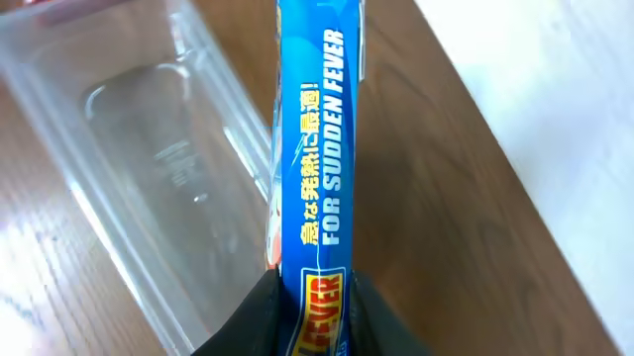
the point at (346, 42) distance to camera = 83 mm
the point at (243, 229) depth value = 327 mm
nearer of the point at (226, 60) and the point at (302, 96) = The point at (302, 96)
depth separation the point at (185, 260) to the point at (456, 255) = 84 mm
